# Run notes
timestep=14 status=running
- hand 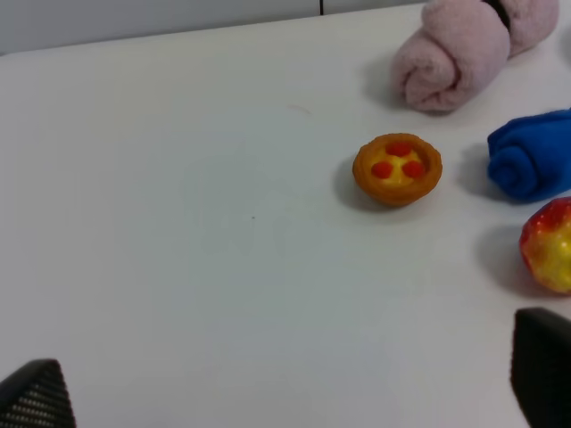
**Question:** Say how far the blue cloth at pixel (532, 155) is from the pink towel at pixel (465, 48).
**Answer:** 0.12 meters

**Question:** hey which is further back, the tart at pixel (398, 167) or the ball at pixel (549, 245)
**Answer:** The tart

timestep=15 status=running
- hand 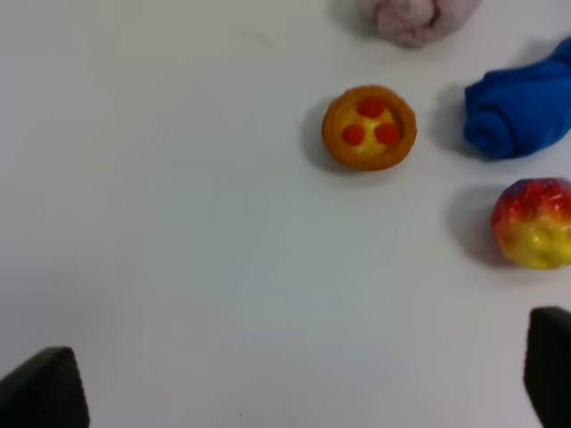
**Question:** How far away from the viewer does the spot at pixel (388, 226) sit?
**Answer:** 0.43 meters

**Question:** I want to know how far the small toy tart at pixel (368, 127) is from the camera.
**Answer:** 0.42 meters

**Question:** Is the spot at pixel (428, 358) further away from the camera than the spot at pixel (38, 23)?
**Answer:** No

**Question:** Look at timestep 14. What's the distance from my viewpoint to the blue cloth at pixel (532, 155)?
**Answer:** 0.42 meters

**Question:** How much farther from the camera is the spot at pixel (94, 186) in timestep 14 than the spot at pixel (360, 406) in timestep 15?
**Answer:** 0.13 meters

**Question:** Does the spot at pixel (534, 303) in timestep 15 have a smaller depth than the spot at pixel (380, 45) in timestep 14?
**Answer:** Yes

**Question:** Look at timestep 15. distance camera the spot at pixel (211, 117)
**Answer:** 0.46 meters

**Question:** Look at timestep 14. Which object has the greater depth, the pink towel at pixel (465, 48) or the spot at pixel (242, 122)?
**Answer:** The spot at pixel (242, 122)

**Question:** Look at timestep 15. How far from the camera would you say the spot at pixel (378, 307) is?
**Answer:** 0.41 meters

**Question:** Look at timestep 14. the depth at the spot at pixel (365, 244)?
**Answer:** 0.45 meters

